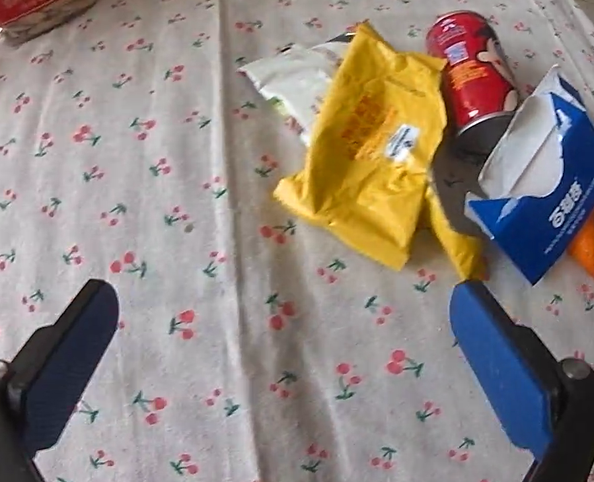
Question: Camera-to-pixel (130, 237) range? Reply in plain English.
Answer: I'd say 19.5 cm.

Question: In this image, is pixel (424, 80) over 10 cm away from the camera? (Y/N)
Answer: Y

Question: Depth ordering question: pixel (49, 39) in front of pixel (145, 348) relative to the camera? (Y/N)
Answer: N

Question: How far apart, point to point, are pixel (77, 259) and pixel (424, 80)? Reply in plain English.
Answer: Roughly 21.0 cm in a straight line.

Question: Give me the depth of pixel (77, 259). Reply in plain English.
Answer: 18.8 cm, roughly.

